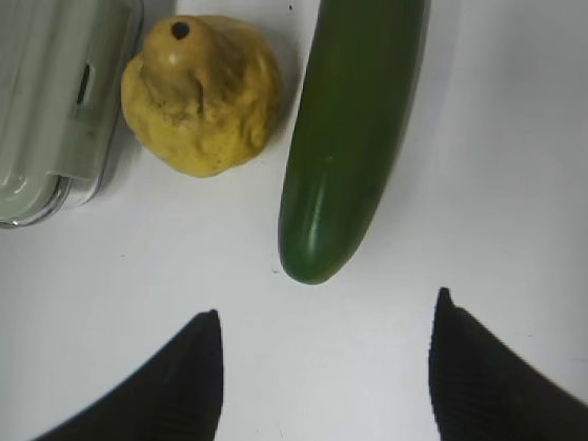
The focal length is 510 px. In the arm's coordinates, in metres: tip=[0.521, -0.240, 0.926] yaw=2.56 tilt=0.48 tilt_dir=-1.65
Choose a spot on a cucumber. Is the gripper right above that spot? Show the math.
Cucumber: pixel (361, 74)
Spot straight below the gripper: (386, 283)
Error right in the picture ≈ -0.007 m
Error up in the picture ≈ 0.090 m
Picture right, in the arm's axes = (cos(yaw), sin(yaw)) = (cos(2.56), sin(2.56)) = (-0.836, 0.549)
Picture up, in the arm's axes = (-sin(yaw), cos(yaw)) = (-0.549, -0.836)
Move = error right × picture right + error up × picture up = -0.007 × (-0.836, 0.549) + 0.090 × (-0.549, -0.836) = (-0.044, -0.079) m
Target = tip + move = (0.521, -0.240) + (-0.044, -0.079) = (0.477, -0.319) m
Length of the move = √((-0.044)² + (-0.079)²) = 0.090 m
Lined up (within 0.02 m)? 0.090 ≥ 0.02, so no
